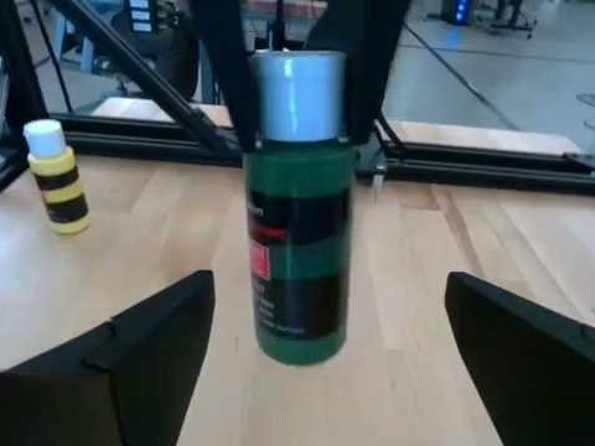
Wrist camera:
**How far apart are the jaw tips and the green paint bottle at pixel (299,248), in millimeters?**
16 millimeters.

